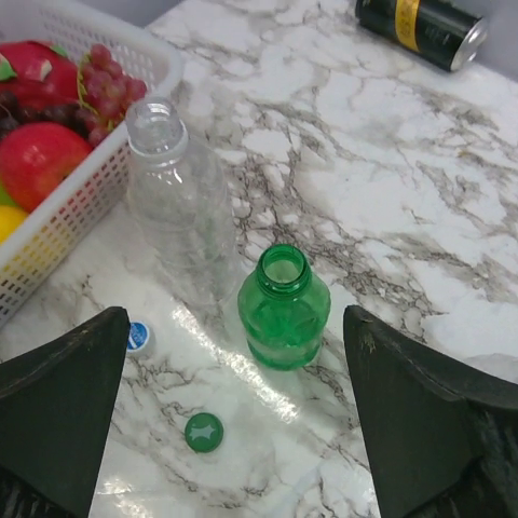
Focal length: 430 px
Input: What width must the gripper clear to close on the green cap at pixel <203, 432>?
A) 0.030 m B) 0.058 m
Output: A
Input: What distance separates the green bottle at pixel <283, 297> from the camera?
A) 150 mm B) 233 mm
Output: B
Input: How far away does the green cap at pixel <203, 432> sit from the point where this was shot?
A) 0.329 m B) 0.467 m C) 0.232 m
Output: A
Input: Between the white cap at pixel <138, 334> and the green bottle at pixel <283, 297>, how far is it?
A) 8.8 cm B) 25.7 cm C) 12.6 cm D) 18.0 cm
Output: D
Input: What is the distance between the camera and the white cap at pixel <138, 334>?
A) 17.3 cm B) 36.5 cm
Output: B
